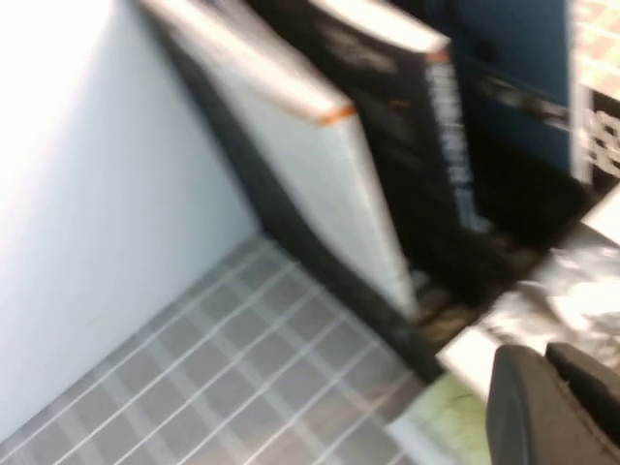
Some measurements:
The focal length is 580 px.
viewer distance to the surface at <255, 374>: 56.3 cm.
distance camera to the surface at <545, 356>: 10.6 cm.
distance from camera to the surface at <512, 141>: 47.7 cm.
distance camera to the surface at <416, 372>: 52.4 cm.
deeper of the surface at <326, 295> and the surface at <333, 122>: The surface at <326, 295>.
